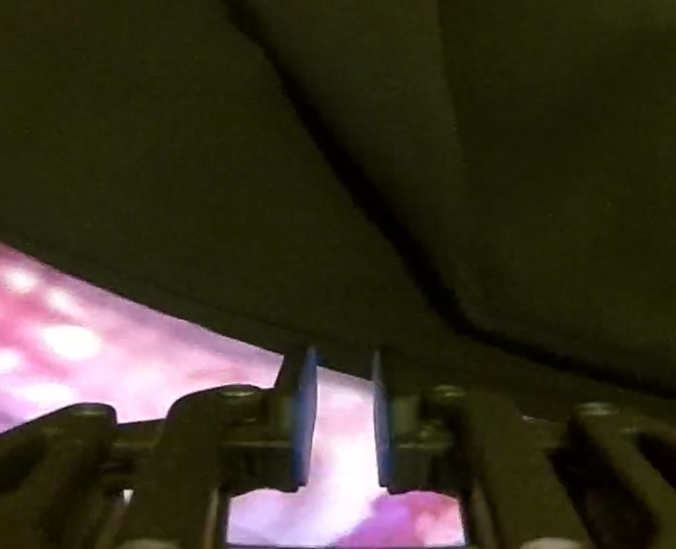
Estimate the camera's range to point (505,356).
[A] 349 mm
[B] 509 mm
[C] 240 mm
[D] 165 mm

[C] 240 mm

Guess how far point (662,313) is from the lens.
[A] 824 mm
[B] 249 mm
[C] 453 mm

[B] 249 mm

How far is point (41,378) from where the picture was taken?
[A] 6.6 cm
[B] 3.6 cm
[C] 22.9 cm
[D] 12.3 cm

[C] 22.9 cm

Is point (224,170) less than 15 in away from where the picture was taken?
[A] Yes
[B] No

[A] Yes

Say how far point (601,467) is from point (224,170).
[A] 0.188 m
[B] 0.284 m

[A] 0.188 m

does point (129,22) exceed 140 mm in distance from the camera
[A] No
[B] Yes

[B] Yes

